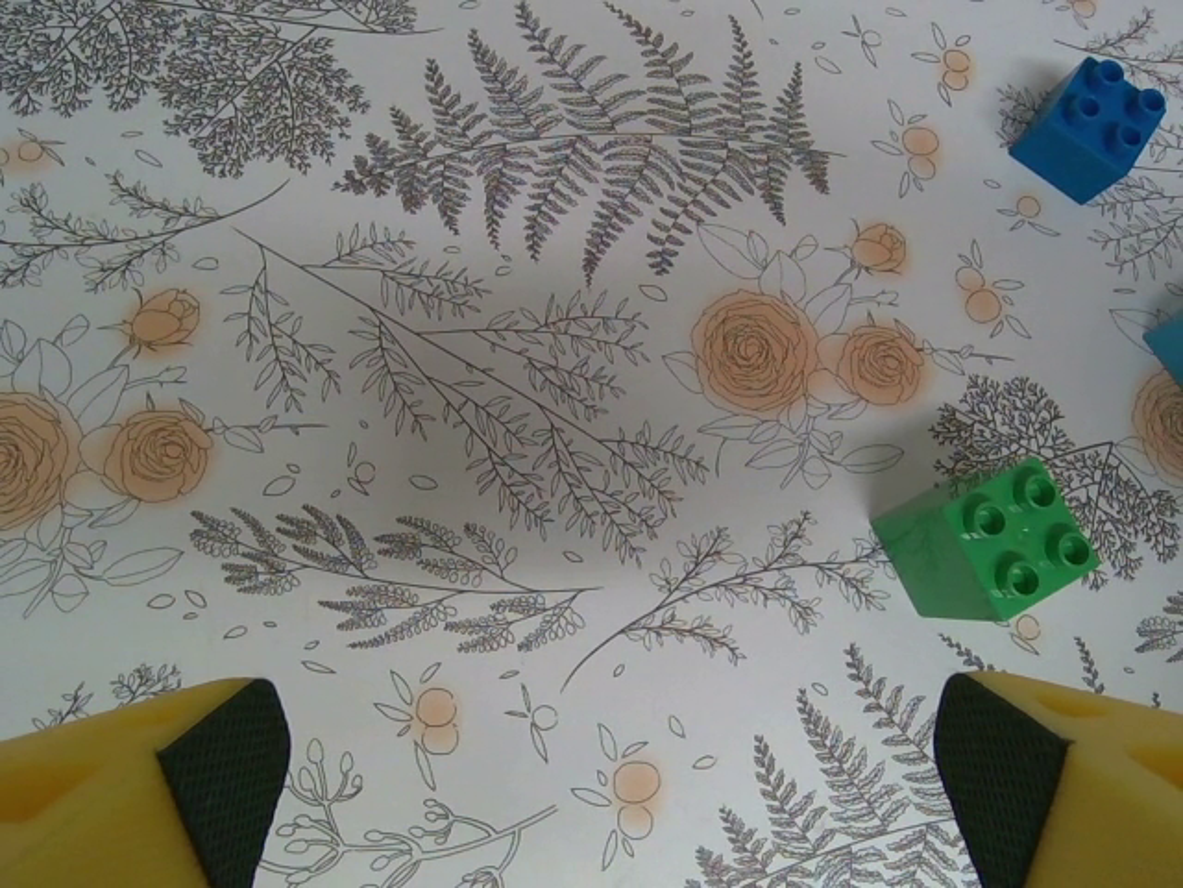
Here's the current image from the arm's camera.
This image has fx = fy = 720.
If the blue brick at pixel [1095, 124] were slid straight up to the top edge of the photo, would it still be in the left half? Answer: no
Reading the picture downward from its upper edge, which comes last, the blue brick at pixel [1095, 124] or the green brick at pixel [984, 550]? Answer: the green brick
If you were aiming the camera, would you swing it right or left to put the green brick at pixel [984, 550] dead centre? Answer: right
